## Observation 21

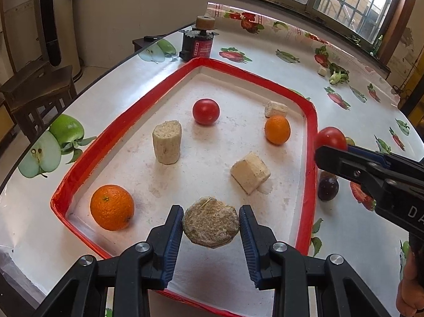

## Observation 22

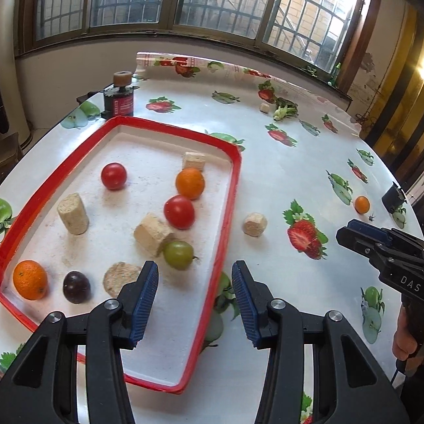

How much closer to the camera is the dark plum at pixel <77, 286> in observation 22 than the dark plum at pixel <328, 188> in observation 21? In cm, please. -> 5.1
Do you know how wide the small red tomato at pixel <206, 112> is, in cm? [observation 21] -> 3.2
